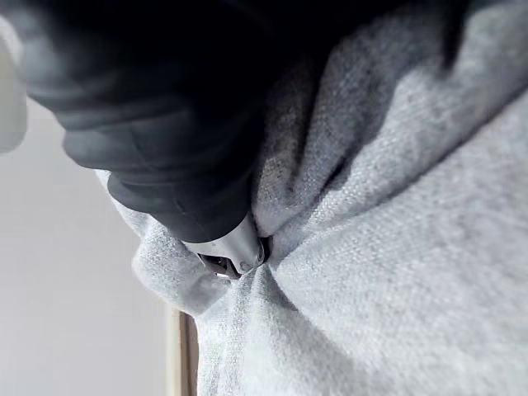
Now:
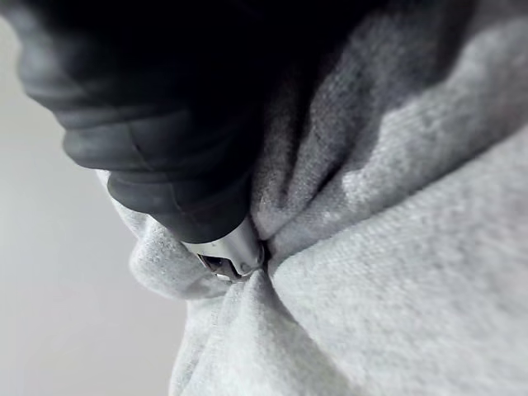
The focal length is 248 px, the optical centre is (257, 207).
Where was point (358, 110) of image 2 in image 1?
moved
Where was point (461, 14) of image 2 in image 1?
on the gripper
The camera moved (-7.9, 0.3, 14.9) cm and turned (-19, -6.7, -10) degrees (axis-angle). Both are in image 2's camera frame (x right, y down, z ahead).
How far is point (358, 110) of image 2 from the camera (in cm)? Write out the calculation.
Match in image 1: it moved, so can't triangulate
Depth by eye ~ 6.0 cm
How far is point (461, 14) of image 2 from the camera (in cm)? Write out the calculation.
Match in image 1: it moves with the camera, so can't triangulate
Depth by eye ~ 4.0 cm
